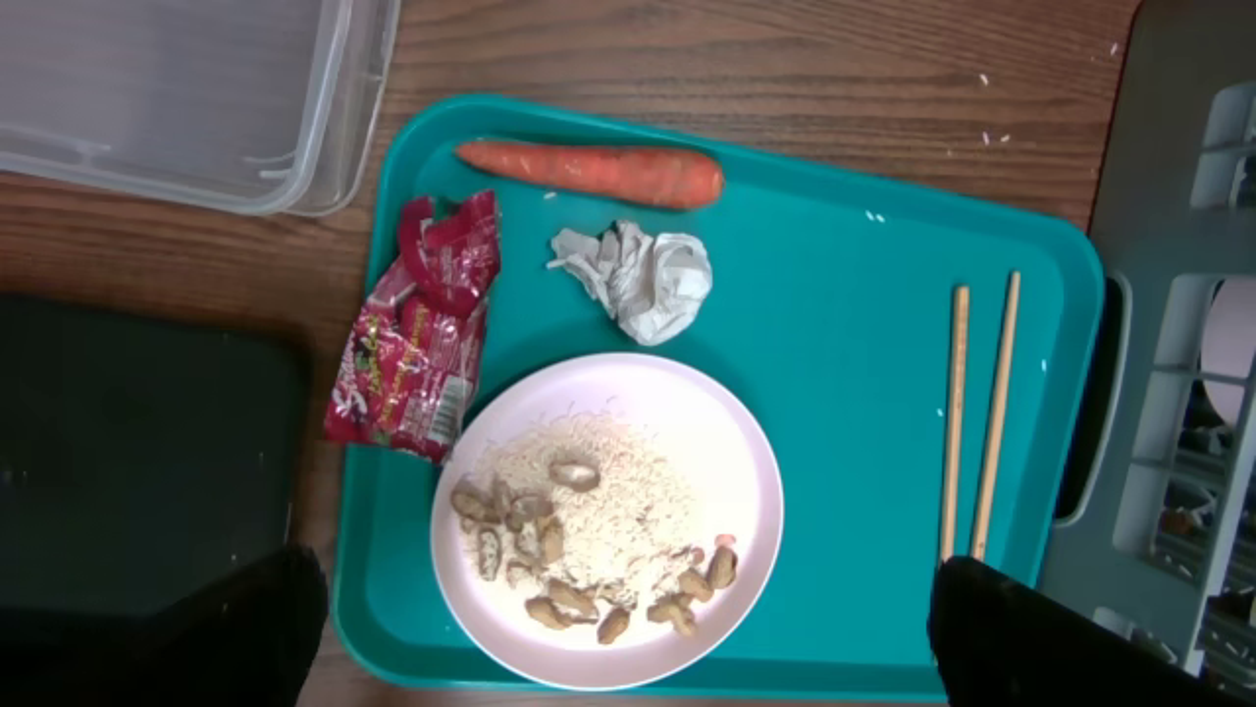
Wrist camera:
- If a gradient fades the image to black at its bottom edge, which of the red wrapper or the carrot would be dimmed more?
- The red wrapper
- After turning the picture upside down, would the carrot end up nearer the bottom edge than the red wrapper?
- Yes
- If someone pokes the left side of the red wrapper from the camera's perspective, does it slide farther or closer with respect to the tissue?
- Closer
